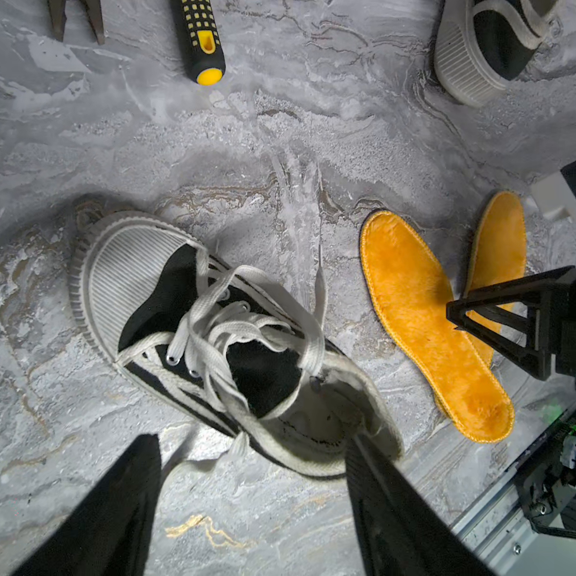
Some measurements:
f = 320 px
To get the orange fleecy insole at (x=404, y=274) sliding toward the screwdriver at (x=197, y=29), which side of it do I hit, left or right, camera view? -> Right.
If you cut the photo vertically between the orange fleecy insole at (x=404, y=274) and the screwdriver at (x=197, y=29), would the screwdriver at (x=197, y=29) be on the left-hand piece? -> Yes.
